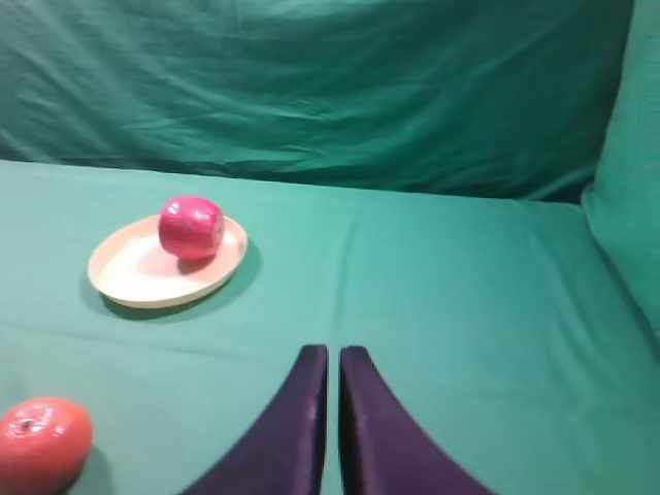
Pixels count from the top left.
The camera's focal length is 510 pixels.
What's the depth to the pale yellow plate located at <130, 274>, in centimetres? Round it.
61 centimetres
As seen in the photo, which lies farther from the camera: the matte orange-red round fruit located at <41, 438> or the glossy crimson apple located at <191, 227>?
The glossy crimson apple
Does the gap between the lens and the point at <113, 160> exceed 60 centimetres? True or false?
True
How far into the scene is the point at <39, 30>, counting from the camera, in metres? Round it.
0.79 metres
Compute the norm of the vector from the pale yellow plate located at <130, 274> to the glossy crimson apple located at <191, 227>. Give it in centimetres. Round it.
11 centimetres
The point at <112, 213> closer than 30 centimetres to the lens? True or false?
False
